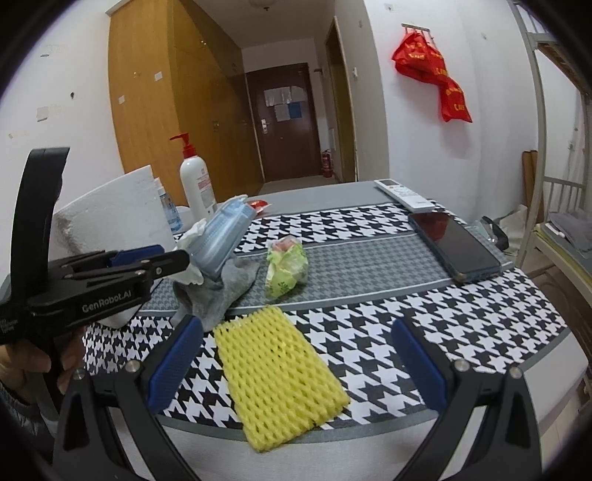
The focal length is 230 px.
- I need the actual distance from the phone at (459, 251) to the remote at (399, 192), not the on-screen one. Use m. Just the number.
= 0.204
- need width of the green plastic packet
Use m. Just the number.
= 0.044
